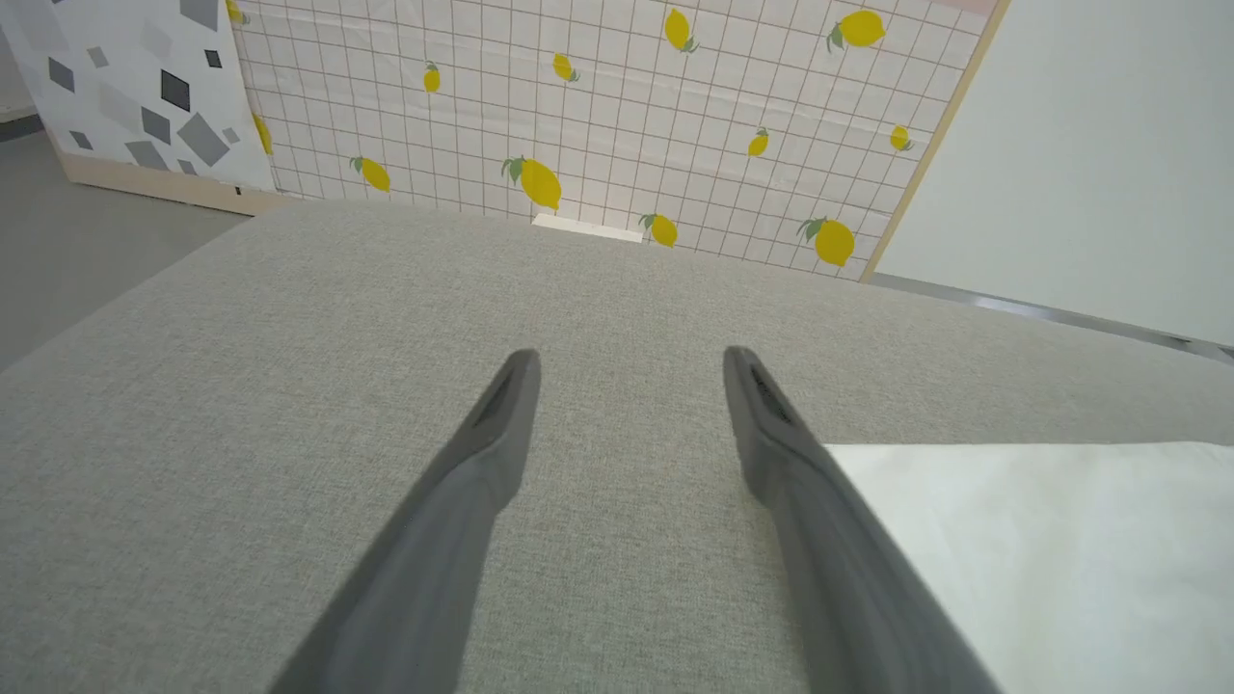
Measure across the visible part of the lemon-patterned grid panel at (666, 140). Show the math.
Real size: about 127.1 cm
Edges: (272, 140), (937, 140)
Size in the image = 937 - 272 = 665 px
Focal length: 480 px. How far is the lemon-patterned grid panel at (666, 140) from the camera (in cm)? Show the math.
Depth = focal length * real size / size in the image = 480 * 127.1 / 665 = 91.7 cm
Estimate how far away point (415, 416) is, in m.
0.250
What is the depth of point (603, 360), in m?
0.303
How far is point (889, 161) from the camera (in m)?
0.844
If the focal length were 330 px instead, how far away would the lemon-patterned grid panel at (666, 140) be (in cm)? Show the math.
Depth = focal length * real size / size in the image = 330 * 127.1 / 665 = 63.1 cm
